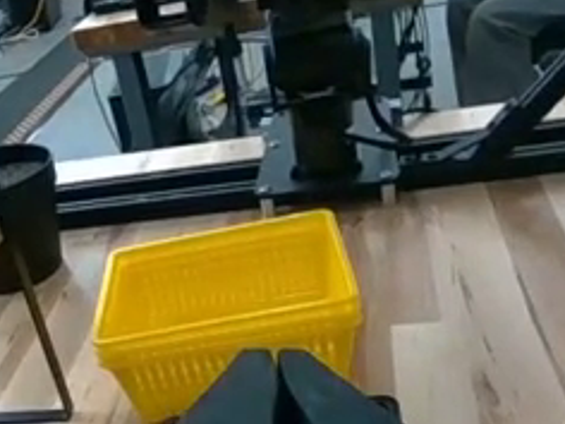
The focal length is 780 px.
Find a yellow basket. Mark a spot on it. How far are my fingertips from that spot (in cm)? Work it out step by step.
Where the fingertips would meet: pixel (285, 389), depth ≈ 11.0 cm
Yellow basket: pixel (242, 286), depth ≈ 53.6 cm
Forward = object depth − fingertip depth = 53.6 − 11.0 = 42.6 cm
Right of the fingertips ≈ 1.0 cm
Down from the fingertips ≈ 0.3 cm
Total distance = √(forward² + right² + down²) = √(42.6² + 1.0² + 0.3²) = 42.6 cm
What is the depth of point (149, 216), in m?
0.752
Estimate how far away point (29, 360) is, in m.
0.576
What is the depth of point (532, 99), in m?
0.641
